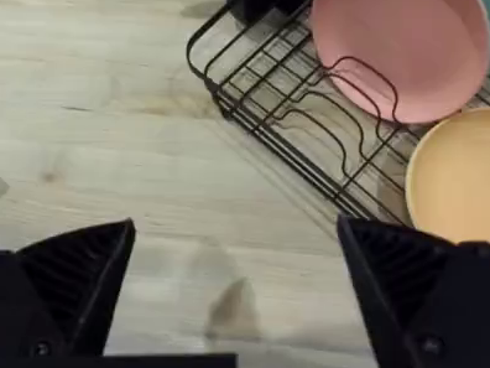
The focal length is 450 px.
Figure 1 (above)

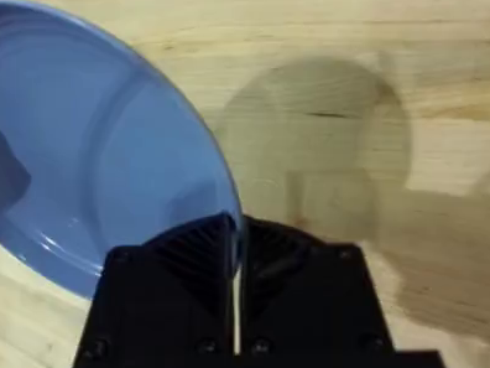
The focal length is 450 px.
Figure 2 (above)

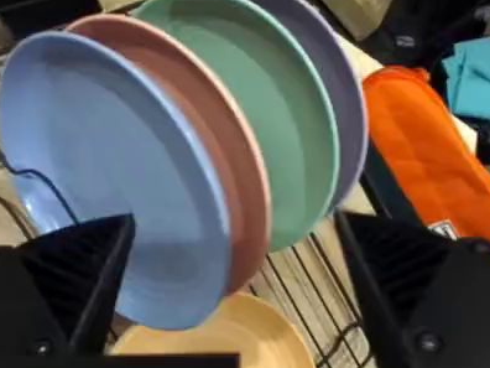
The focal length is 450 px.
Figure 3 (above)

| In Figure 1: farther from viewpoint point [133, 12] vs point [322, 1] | Point [133, 12]. |
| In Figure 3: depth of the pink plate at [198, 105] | 0.234 m. |
